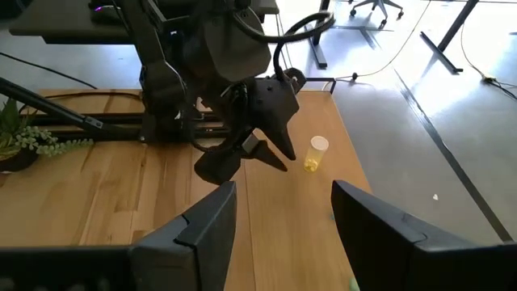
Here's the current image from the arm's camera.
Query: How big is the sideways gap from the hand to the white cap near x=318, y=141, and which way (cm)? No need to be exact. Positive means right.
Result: +7
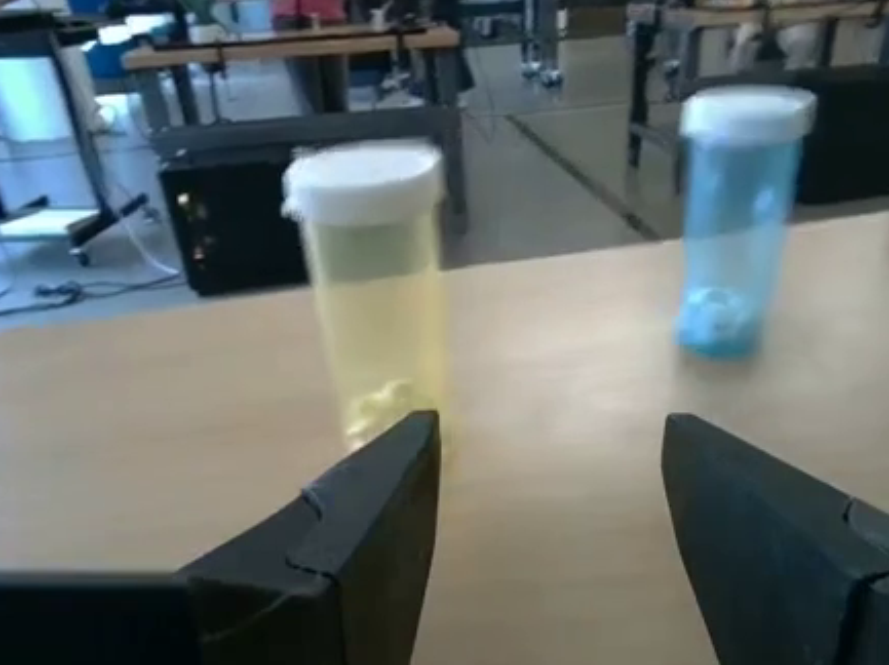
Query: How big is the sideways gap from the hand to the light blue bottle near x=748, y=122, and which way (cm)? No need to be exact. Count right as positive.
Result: +4
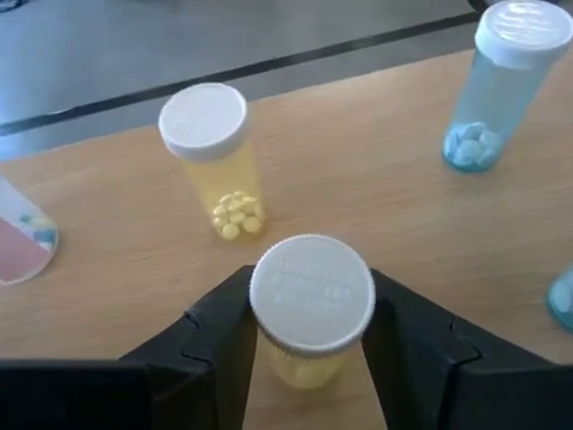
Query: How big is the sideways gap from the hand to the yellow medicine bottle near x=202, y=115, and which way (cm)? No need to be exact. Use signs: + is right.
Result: -3
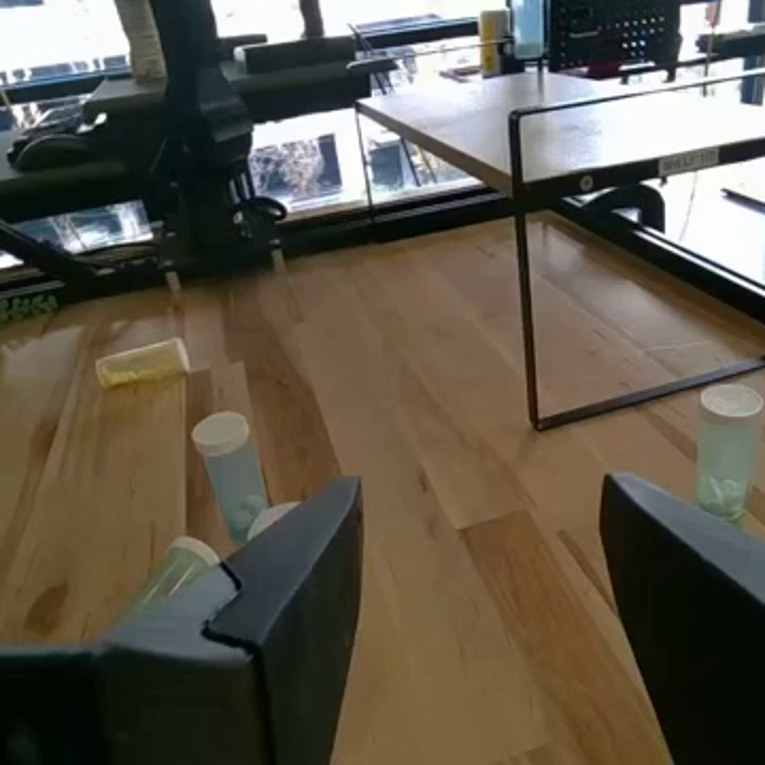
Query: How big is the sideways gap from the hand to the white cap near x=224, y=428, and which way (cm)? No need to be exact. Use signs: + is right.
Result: -11
